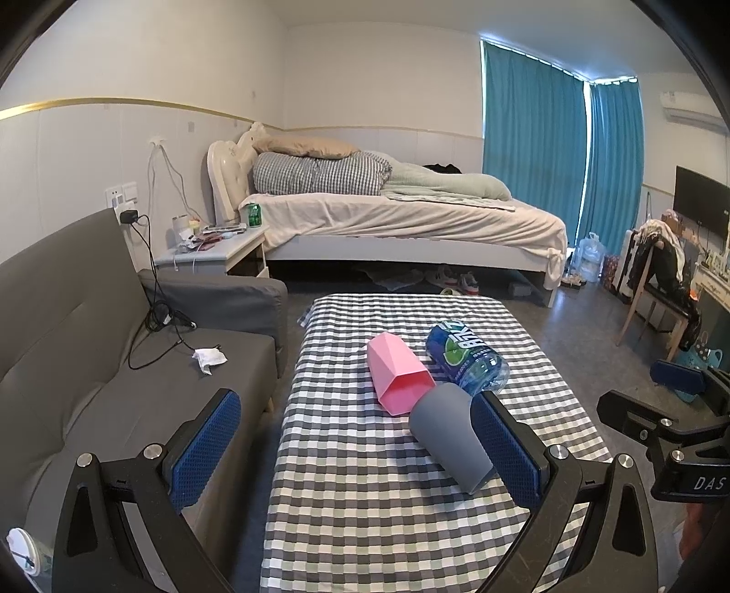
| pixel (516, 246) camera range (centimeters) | 140.8 |
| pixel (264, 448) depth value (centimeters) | 69.1 |
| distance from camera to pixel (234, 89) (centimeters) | 134.6 |
